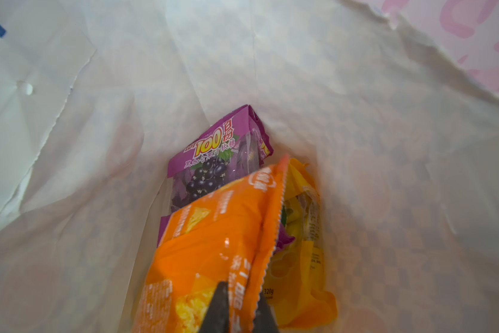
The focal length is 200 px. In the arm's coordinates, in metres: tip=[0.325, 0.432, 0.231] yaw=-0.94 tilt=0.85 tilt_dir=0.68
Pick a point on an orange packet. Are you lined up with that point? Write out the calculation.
Orange packet: pixel (210, 247)
Spot straight below the gripper: (235, 293)
Gap right in the image ~ -0.014 m
Gap up in the image ~ 0.020 m
Image right, in the arm's axes = (cos(yaw), sin(yaw)) = (cos(-0.94), sin(-0.94)) = (0.590, -0.808)
Image up, in the arm's axes = (-sin(yaw), cos(yaw)) = (0.808, 0.590)
Move = gap right * image right + gap up * image up = -0.014 * (0.590, -0.808) + 0.020 * (0.808, 0.590) = (0.008, 0.023) m
Goal = tip + move = (0.325, 0.432) + (0.008, 0.023) = (0.333, 0.455) m
Distance to move = sqrt(0.008**2 + 0.023**2) = 0.024 m
Lined up (within 0.02 m)? 0.024 >= 0.02, so no
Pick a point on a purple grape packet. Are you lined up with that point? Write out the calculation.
Purple grape packet: pixel (216, 160)
Spot straight below the gripper: (235, 293)
Gap right in the image ~ -0.026 m
Gap up in the image ~ 0.113 m
Image right, in the arm's axes = (cos(yaw), sin(yaw)) = (cos(-0.94), sin(-0.94)) = (0.590, -0.808)
Image up, in the arm's axes = (-sin(yaw), cos(yaw)) = (0.808, 0.590)
Move = gap right * image right + gap up * image up = -0.026 * (0.590, -0.808) + 0.113 * (0.808, 0.590) = (0.076, 0.088) m
Goal = tip + move = (0.325, 0.432) + (0.076, 0.088) = (0.401, 0.520) m
Distance to move = sqrt(0.076**2 + 0.088**2) = 0.116 m
Lined up (within 0.02 m)? 0.116 >= 0.02, so no
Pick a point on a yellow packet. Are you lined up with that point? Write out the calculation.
Yellow packet: pixel (302, 278)
Spot straight below the gripper: (235, 293)
Gap right in the image ~ 0.053 m
Gap up in the image ~ 0.002 m
Image right, in the arm's axes = (cos(yaw), sin(yaw)) = (cos(-0.94), sin(-0.94)) = (0.590, -0.808)
Image up, in the arm's axes = (-sin(yaw), cos(yaw)) = (0.808, 0.590)
Move = gap right * image right + gap up * image up = 0.053 * (0.590, -0.808) + 0.002 * (0.808, 0.590) = (0.033, -0.042) m
Goal = tip + move = (0.325, 0.432) + (0.033, -0.042) = (0.358, 0.390) m
Distance to move = sqrt(0.033**2 + (-0.042)**2) = 0.053 m
Lined up (within 0.02 m)? 0.053 >= 0.02, so no
